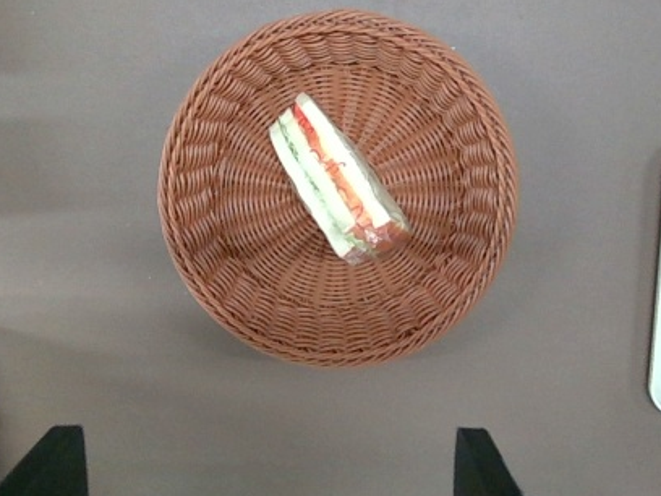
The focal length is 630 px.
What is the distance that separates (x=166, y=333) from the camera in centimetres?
59.8

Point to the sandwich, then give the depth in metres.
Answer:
[337, 179], 0.466 metres

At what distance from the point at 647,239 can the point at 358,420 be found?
0.316 meters

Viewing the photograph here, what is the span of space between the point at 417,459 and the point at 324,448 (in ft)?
0.299

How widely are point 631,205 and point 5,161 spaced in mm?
567

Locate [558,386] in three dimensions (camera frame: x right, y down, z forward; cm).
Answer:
(21.6, 13.2, 60.2)

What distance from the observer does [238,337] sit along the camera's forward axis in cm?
54.0

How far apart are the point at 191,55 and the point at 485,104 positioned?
0.254 metres

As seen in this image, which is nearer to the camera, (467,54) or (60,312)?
(467,54)

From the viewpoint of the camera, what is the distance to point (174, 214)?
52.0 centimetres

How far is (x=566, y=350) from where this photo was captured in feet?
1.950

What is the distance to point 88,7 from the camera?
53.6 centimetres

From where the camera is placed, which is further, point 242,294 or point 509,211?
point 242,294

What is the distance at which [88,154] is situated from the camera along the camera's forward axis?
0.563 m

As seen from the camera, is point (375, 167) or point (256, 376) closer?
point (375, 167)

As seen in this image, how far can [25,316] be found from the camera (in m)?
0.596

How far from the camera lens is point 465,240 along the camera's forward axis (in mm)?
545

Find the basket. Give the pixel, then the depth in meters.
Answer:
(222, 260), 0.560 meters

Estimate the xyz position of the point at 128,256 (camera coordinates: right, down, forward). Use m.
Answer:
(-0.188, 0.008, 0.582)
